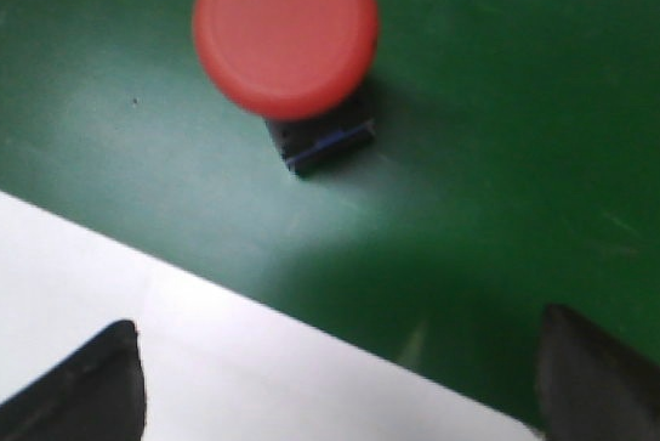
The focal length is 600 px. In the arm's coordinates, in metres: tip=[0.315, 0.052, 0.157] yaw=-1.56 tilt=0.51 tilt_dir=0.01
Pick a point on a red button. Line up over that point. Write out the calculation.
Red button: pixel (285, 18)
Going straight down, the gripper lands at: (347, 332)
Offset right in the image ≈ -0.010 m
Offset up in the image ≈ 0.062 m
Image right, in the arm's axes = (cos(yaw), sin(yaw)) = (cos(-1.56), sin(-1.56)) = (0.011, -1.000)
Image up, in the arm's axes = (-sin(yaw), cos(yaw)) = (1.000, 0.011)
Move = offset right × image right + offset up × image up = -0.010 × (0.011, -1.000) + 0.062 × (1.000, 0.011) = (0.062, 0.011) m
Target = tip + move = (0.315, 0.052) + (0.062, 0.011) = (0.377, 0.063) m
Distance to move = √(0.062² + 0.011²) = 0.063 m
Lined up before moving (within 0.02 m)? 0.063 ≥ 0.02, so no
